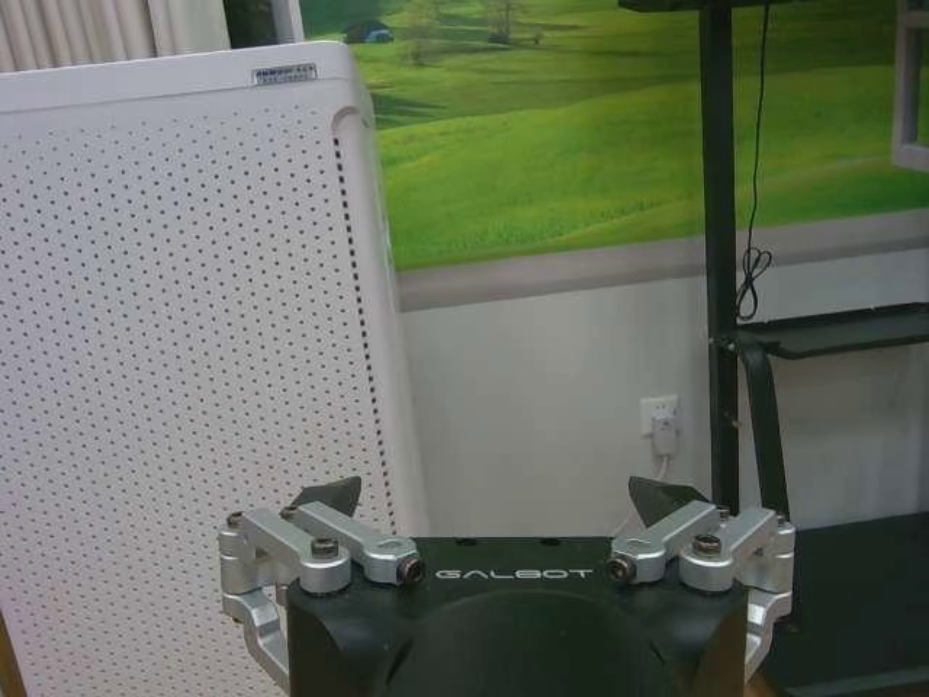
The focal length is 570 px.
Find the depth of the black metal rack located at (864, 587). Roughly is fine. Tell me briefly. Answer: 44 inches.
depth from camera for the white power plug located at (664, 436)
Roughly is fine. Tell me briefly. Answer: Maybe 50 inches.
